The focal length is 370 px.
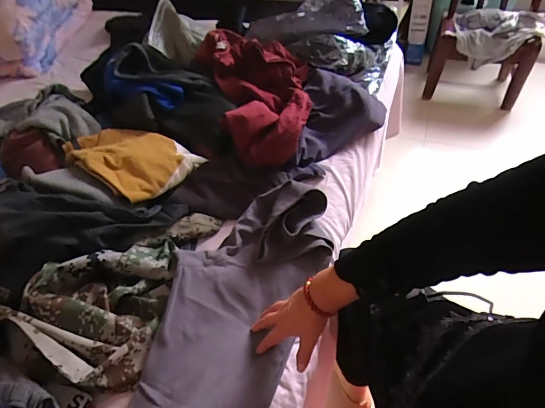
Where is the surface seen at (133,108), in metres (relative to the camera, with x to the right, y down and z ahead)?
(-0.329, -0.226, 0.875)

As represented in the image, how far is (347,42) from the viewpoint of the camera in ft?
3.21

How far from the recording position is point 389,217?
2.00 metres

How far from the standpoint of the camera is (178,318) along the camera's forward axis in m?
0.58

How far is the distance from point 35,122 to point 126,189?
0.32 meters

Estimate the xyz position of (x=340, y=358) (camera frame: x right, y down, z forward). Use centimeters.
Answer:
(15.2, 34.5, 82.8)

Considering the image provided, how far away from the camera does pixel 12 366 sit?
1.701 feet

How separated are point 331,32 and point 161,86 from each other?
0.48 metres

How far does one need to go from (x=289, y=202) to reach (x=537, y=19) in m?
1.81

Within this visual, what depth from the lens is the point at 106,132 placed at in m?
0.84

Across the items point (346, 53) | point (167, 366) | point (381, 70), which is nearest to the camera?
point (167, 366)

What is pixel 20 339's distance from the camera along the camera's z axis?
0.54 meters

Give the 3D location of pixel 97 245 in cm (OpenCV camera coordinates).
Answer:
(-29.8, 7.0, 62.8)

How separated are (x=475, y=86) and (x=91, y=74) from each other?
6.674ft

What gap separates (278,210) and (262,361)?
9.77 inches

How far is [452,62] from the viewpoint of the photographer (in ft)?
6.65

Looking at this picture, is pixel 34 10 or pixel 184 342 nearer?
pixel 184 342

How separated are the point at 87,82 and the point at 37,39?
31.8 centimetres

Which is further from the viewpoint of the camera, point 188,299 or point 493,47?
point 493,47

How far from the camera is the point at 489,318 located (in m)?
0.49

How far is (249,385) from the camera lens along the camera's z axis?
0.53 meters

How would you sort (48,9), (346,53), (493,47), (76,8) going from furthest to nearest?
(493,47)
(76,8)
(48,9)
(346,53)

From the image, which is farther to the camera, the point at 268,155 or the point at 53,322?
the point at 268,155
